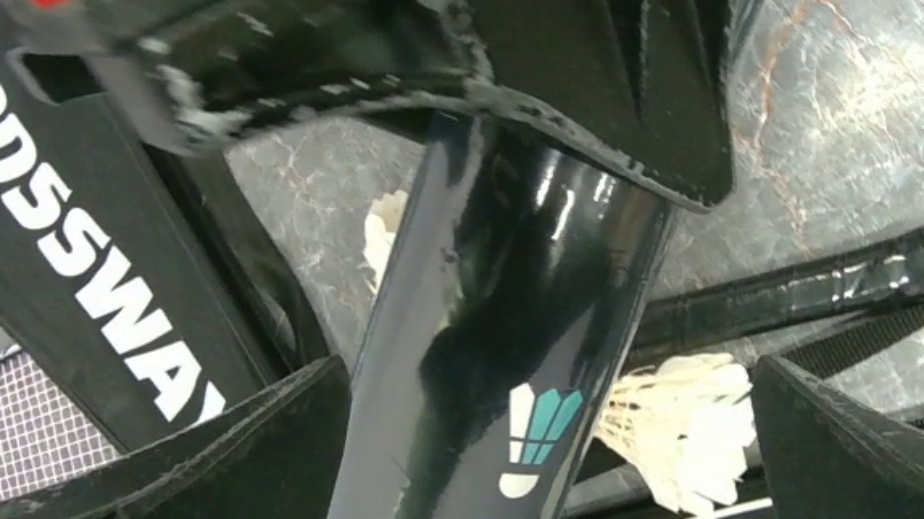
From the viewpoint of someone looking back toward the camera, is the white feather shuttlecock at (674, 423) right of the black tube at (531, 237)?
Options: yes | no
no
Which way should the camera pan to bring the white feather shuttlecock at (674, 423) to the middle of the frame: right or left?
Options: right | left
right
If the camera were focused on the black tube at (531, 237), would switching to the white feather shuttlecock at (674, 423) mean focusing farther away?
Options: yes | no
yes
